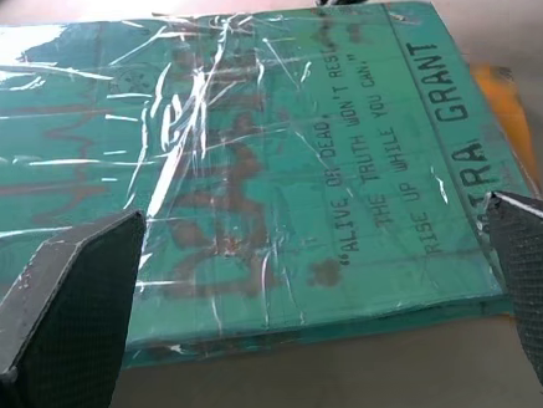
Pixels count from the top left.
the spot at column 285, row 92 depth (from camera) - 19.4 centimeters
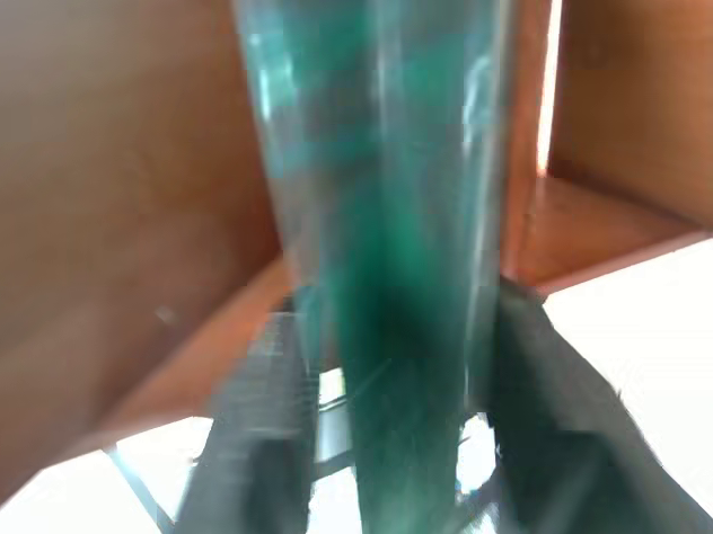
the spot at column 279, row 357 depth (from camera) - 6.9 centimeters
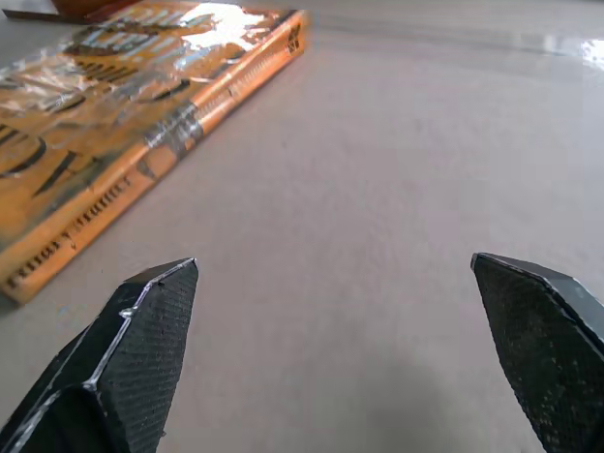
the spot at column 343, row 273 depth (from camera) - 13.6 centimeters
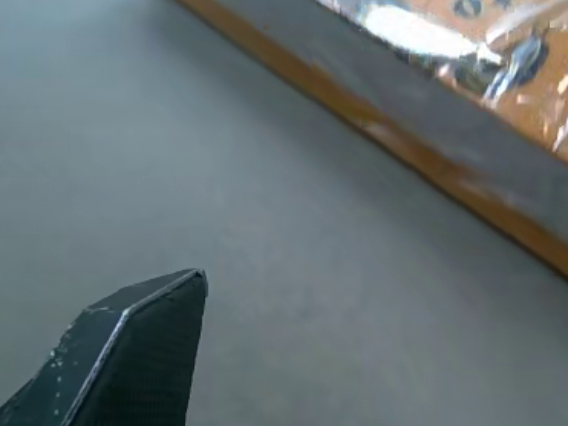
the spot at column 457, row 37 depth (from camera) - 16.7 centimeters
